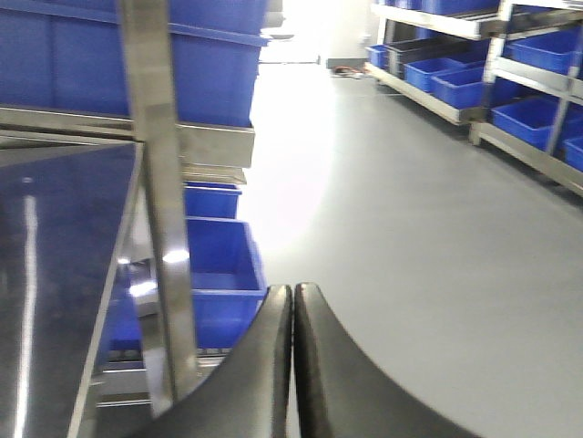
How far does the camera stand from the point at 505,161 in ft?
9.141

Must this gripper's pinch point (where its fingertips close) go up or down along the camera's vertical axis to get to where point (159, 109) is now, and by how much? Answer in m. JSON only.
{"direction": "up", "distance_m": 0.170}

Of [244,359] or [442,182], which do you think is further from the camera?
[442,182]

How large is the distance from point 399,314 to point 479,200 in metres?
1.069

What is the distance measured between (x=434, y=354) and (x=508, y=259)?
0.688 metres

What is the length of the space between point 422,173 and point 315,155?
666 millimetres

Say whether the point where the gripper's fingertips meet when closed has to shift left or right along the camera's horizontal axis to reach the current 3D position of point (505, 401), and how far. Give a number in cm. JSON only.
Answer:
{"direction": "right", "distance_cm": 57.8}

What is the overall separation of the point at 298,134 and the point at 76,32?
2562 mm

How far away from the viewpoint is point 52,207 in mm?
497

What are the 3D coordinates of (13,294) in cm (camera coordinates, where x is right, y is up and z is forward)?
(-22.2, -7.2, 36.4)

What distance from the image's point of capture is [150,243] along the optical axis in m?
0.707

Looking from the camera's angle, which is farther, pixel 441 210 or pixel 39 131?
pixel 441 210

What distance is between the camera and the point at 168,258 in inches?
28.76

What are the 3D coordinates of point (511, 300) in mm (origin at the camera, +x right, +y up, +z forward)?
(784, -343, 1613)

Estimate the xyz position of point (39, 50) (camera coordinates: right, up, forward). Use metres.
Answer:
(-0.383, 0.234, 0.694)

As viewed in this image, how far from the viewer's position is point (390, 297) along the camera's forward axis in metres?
1.619

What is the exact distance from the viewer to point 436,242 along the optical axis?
77.27 inches

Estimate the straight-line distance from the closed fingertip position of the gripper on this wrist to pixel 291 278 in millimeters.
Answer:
1607

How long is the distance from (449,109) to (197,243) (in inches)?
96.18

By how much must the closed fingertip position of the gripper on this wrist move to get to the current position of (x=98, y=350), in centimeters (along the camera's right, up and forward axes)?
(-13.3, -7.1, 19.3)

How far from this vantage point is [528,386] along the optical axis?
1.275 meters

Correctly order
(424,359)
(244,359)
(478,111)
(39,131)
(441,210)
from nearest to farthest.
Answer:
(244,359)
(39,131)
(424,359)
(441,210)
(478,111)

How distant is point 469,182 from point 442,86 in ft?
3.384

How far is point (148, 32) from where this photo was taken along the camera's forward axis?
62.2cm

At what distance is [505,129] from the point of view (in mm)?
2765

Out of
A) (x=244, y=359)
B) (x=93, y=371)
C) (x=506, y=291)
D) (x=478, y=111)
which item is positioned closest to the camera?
(x=244, y=359)

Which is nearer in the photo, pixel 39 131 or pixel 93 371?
pixel 93 371
